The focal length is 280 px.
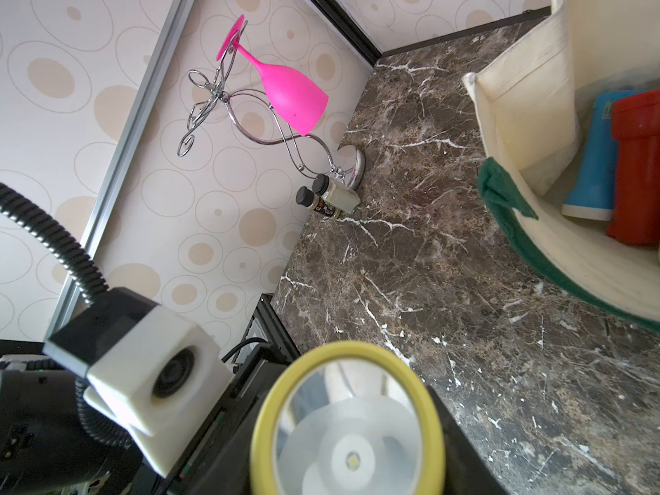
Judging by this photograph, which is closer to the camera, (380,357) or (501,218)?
(380,357)

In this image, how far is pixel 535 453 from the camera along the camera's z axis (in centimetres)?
27.7

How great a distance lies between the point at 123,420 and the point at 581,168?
40.0 cm

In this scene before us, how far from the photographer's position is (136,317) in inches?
4.30

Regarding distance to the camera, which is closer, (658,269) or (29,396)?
(29,396)

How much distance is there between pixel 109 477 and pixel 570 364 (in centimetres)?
39.6

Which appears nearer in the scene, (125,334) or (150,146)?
(125,334)

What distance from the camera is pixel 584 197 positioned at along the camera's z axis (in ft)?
0.866

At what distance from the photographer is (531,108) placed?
8.44 inches

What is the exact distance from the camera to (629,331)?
0.247 meters

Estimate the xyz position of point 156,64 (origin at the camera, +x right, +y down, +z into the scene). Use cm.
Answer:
(-33.9, -33.6, 56.8)

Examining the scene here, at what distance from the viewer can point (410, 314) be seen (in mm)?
442

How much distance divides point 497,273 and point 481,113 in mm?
237

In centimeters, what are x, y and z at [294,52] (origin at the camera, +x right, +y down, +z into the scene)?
(-8.5, -45.4, 69.4)

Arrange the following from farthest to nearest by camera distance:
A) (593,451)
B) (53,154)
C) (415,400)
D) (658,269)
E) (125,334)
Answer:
1. (53,154)
2. (593,451)
3. (658,269)
4. (125,334)
5. (415,400)

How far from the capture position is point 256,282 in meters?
0.847

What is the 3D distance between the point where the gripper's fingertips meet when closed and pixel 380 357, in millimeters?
30

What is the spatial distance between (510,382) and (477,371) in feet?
0.127

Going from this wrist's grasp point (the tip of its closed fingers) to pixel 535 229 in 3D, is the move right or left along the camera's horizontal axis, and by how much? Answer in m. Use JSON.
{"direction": "right", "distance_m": 0.113}

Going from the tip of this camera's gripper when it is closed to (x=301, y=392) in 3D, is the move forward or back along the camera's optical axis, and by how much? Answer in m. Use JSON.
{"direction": "back", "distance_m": 0.022}

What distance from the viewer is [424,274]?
0.441 metres

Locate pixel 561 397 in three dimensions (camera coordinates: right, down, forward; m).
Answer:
(0.241, 0.145, 0.272)

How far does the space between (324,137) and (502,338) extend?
663 millimetres

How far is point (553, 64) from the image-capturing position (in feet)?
0.610

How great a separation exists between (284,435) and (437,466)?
0.124 ft

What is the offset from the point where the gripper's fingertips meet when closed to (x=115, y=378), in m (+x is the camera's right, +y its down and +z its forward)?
(-0.077, -0.010, 0.001)

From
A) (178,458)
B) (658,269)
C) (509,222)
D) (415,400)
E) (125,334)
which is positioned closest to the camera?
(415,400)
